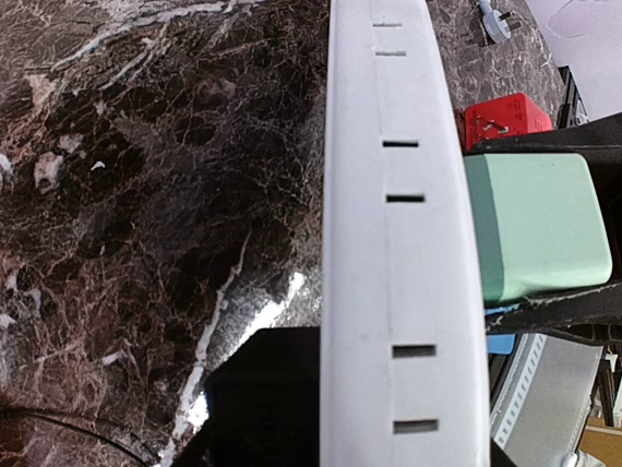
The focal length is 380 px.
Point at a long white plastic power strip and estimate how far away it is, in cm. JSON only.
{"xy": [406, 408], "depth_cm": 5.6}
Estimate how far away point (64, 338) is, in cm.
11.9
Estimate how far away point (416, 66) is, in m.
0.085
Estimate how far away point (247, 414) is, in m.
0.070
